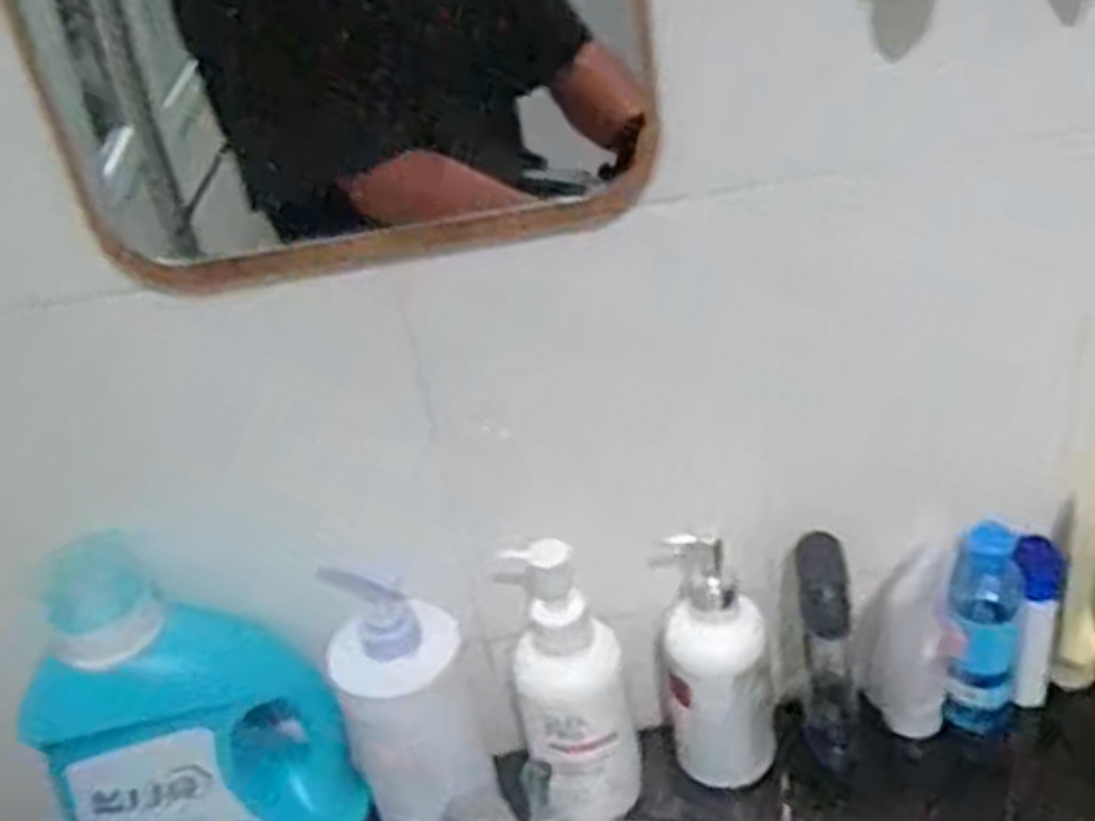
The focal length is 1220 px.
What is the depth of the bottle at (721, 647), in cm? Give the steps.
Opposite edges: (705, 535), (723, 791)
Physical size: about 16.9 cm
Apparent size = sqrt((723 - 705)^2 + (791 - 535)^2) = 257 px
Depth = focal length * physical size / apparent size = 1220 * 16.9 / 257 = 80.2 cm
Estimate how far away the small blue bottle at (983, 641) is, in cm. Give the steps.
Opposite edges: (986, 521), (981, 736)
Physical size: about 14.4 cm
Apparent size = sqrt((986 - 981)^2 + (736 - 521)^2) = 215 px
Depth = focal length * physical size / apparent size = 1220 * 14.4 / 215 = 81.7 cm
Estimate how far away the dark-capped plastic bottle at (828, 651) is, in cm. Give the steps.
Opposite edges: (819, 531), (833, 771)
Physical size: about 16.0 cm
Apparent size = sqrt((833 - 819)^2 + (771 - 531)^2) = 240 px
Depth = focal length * physical size / apparent size = 1220 * 16.0 / 240 = 81.3 cm
